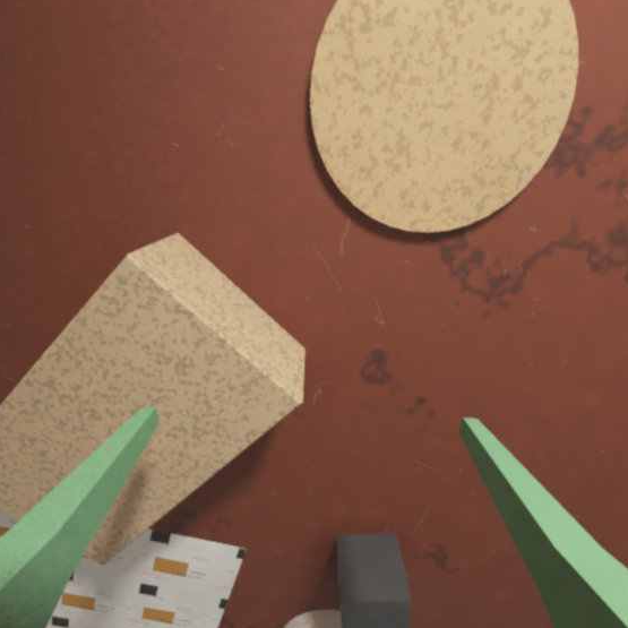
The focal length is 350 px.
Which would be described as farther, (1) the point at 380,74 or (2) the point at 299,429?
(2) the point at 299,429

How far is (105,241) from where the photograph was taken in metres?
0.15

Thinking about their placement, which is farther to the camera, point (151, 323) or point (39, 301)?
point (39, 301)

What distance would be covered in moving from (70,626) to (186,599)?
95 millimetres

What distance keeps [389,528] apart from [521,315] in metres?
0.15

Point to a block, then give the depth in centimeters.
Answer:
(372, 584), 19.5 centimeters

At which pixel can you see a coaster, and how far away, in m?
(441,102), 0.130 m

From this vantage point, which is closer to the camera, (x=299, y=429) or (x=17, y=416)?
(x=17, y=416)

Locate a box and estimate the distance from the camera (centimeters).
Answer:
(149, 359), 12.3 centimeters

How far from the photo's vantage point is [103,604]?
24.8cm

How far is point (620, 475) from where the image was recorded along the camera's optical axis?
0.20 metres

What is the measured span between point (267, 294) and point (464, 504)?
0.18 m

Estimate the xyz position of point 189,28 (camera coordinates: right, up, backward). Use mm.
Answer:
(-45, 102, -125)

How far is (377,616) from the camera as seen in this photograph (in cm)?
19.2

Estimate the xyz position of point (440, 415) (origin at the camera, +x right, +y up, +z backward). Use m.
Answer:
(0.069, -0.055, -0.188)

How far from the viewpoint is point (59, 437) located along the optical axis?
5.34 inches

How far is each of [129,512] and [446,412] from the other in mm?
160

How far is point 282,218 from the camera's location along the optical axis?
149 mm

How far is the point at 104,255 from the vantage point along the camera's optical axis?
0.15 metres

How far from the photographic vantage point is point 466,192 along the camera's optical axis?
0.14 meters
